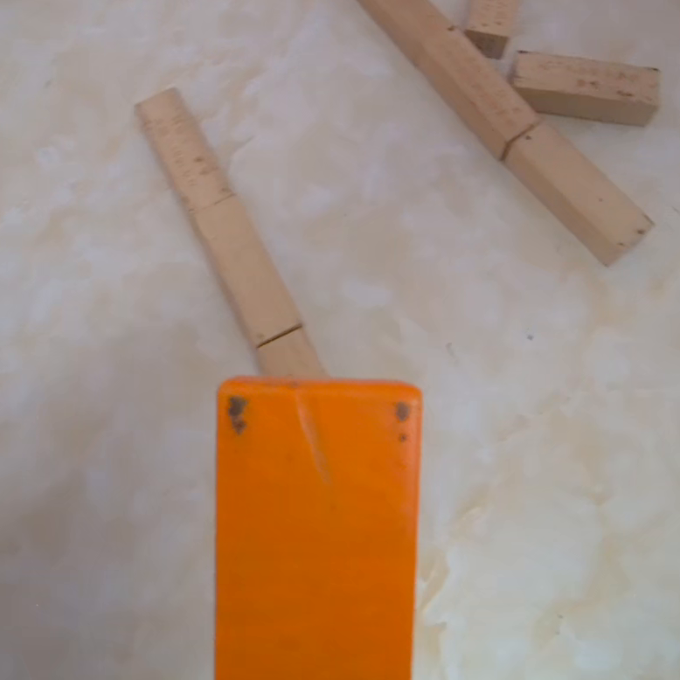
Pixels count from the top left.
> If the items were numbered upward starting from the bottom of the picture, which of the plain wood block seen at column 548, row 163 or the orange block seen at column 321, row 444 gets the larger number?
the plain wood block
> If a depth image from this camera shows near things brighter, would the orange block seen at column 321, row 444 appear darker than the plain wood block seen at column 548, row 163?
no
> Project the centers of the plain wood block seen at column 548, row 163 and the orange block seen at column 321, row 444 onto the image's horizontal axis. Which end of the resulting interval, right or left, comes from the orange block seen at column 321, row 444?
left
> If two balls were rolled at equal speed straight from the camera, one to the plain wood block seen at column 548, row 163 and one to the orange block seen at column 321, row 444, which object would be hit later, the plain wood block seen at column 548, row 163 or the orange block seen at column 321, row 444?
the plain wood block
